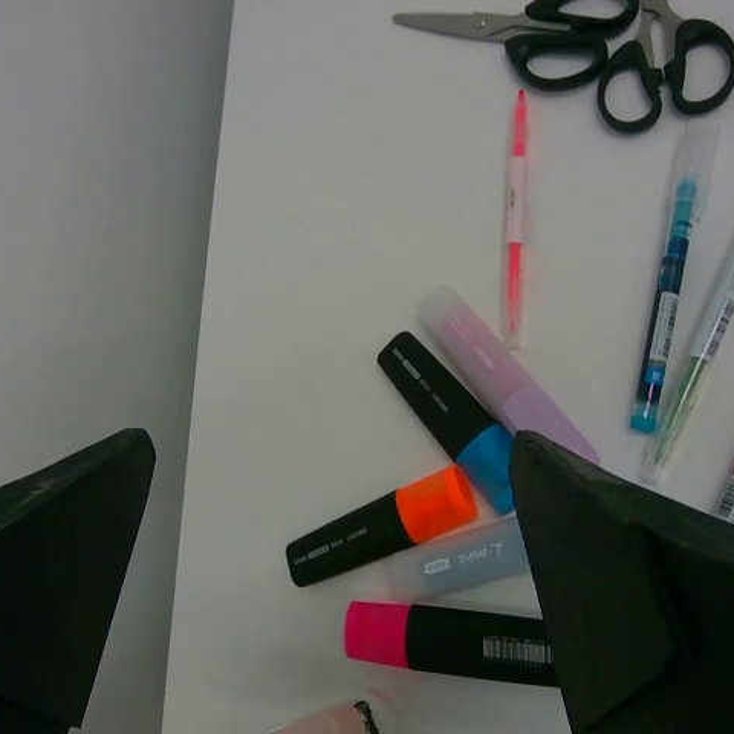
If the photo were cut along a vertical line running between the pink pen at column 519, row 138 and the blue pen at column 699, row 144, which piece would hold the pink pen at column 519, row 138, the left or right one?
left
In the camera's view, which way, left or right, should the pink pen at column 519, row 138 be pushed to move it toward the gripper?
left
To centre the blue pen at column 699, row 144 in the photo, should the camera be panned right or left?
right
